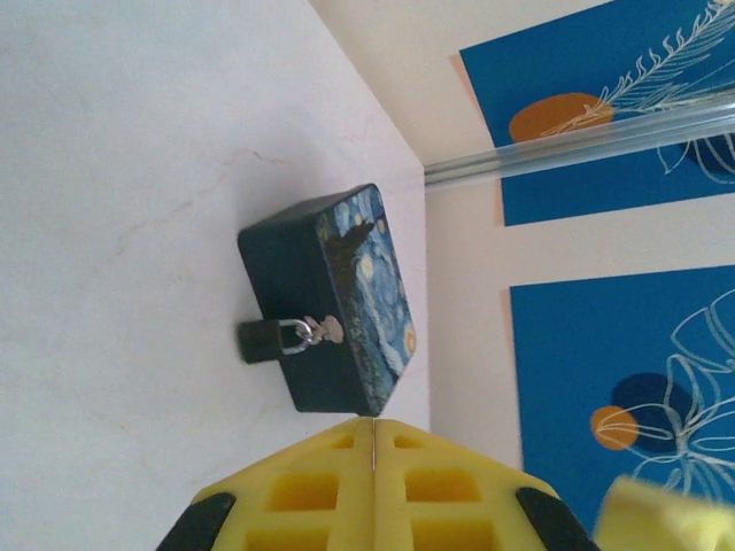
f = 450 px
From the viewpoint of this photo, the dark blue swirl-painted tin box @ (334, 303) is 33 cm away.
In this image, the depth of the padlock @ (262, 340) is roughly 33 cm.
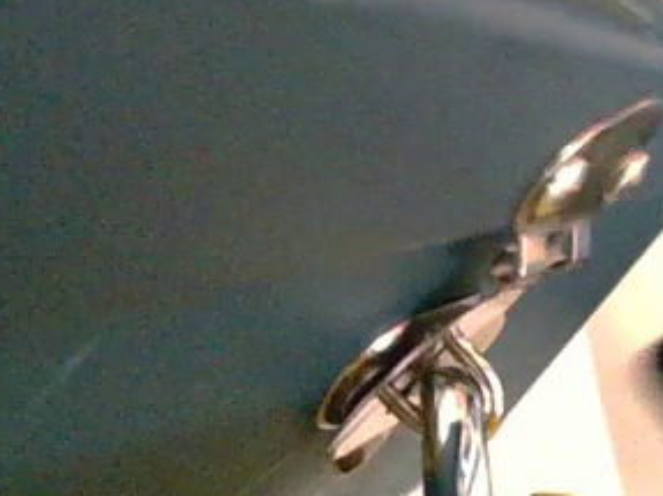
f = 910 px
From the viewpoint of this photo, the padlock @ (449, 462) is 7 cm away.
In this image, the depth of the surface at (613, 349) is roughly 68 cm.
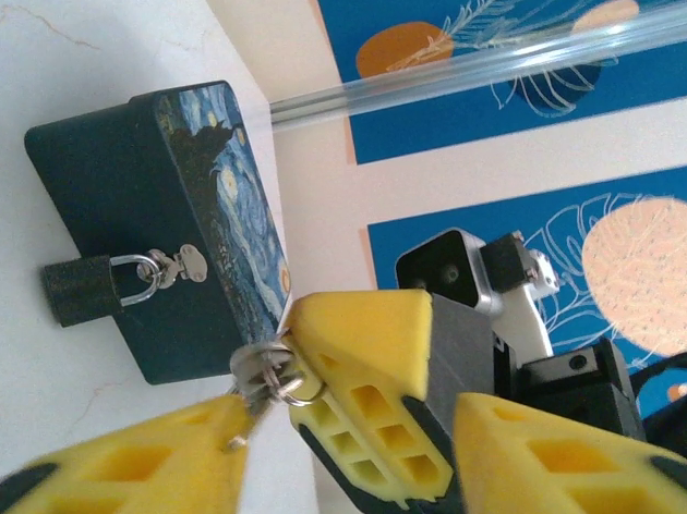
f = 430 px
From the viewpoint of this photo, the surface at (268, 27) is 60 cm away.
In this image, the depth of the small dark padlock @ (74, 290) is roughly 21 cm.
